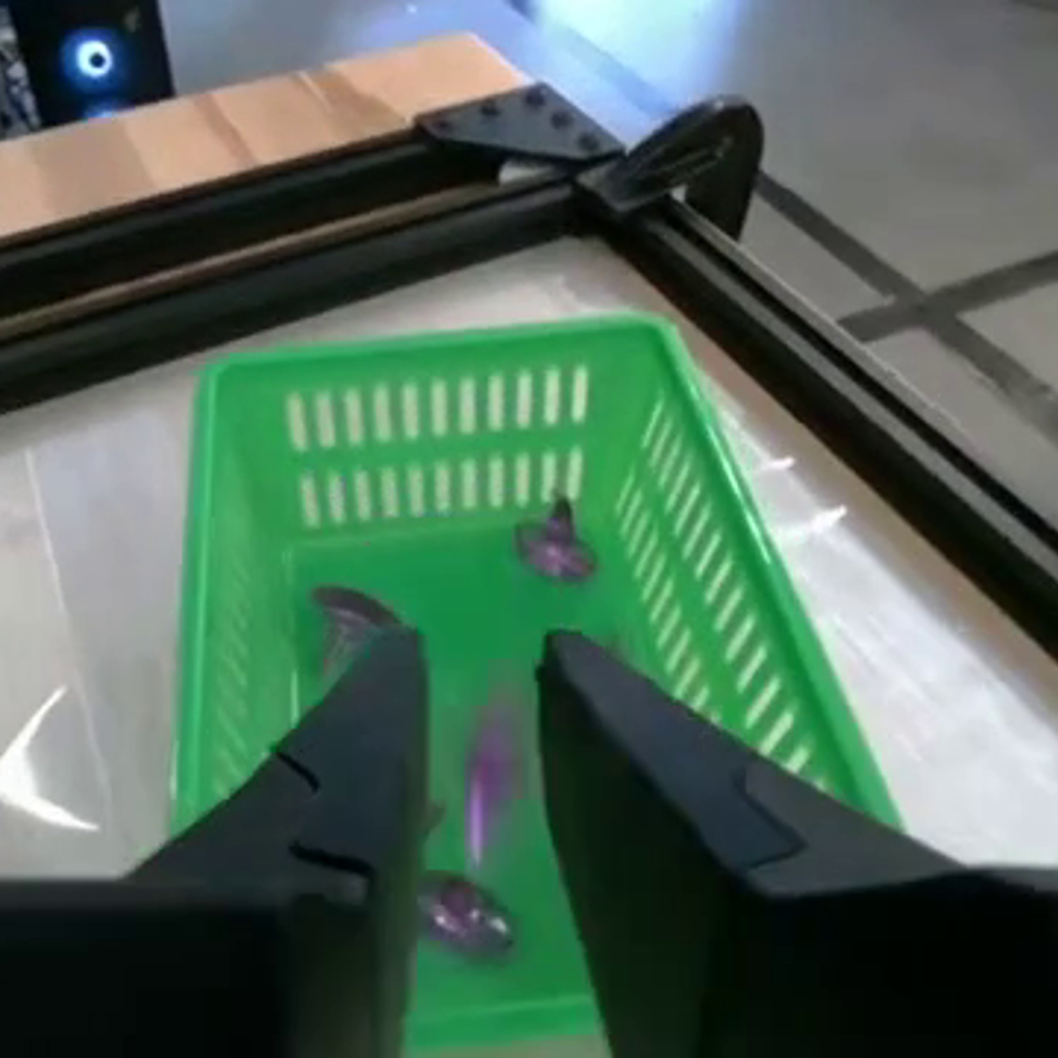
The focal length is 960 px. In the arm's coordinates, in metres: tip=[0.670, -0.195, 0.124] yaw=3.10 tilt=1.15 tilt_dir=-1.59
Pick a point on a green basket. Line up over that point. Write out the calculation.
Green basket: pixel (357, 468)
Spot straight below the gripper: (495, 1003)
Offset right in the image ≈ -0.028 m
Offset up in the image ≈ 0.116 m
Image right, in the arm's axes = (cos(yaw), sin(yaw)) = (cos(3.10), sin(3.10)) = (-0.999, 0.042)
Image up, in the arm's axes = (-sin(yaw), cos(yaw)) = (-0.042, -0.999)
Move = offset right × image right + offset up × image up = -0.028 × (-0.999, 0.042) + 0.116 × (-0.042, -0.999) = (0.023, -0.117) m
Target = tip + move = (0.670, -0.195) + (0.023, -0.117) = (0.693, -0.312) m
Distance to move = √(0.023² + (-0.117)²) = 0.119 m
Already lined up (within 0.02 m)? 0.119 ≥ 0.02, so no
